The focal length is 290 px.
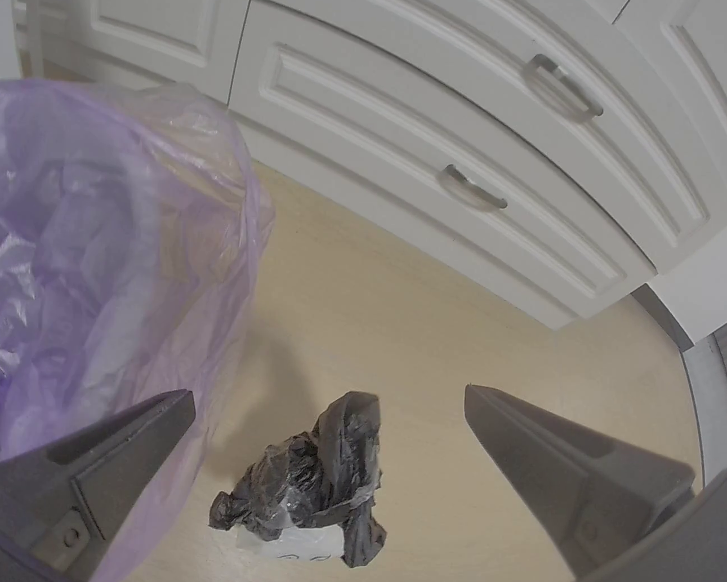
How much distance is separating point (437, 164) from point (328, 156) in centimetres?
16.5

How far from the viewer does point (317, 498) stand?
172 mm

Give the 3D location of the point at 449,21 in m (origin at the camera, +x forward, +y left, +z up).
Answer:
(0.238, -0.107, 0.289)

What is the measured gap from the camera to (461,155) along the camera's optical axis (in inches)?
14.61

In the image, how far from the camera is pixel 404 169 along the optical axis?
1.333ft

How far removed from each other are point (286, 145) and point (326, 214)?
0.439ft

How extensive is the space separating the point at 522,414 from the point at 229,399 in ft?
0.944

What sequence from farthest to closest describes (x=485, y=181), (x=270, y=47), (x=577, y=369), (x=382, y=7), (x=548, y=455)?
(x=577, y=369) > (x=485, y=181) > (x=270, y=47) > (x=382, y=7) > (x=548, y=455)

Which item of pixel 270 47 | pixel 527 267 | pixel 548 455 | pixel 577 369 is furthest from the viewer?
pixel 577 369

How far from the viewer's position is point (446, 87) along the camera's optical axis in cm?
30.0

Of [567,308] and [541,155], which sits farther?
[567,308]

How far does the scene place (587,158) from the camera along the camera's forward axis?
0.316 metres

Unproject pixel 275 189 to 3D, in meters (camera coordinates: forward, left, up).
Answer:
(0.452, 0.146, 0.168)

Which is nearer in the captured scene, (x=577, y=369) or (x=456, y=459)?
(x=456, y=459)

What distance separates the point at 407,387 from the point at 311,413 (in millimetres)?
138

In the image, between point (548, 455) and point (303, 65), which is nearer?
point (548, 455)

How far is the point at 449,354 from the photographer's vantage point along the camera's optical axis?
0.452m

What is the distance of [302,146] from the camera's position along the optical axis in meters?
0.420

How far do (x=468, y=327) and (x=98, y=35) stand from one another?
2.866 feet

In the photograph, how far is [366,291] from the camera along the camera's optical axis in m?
0.436

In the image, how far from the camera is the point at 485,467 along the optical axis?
0.383 metres

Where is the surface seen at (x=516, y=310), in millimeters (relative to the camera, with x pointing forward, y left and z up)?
(592, -321, -46)

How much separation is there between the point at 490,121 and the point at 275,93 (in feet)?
0.994
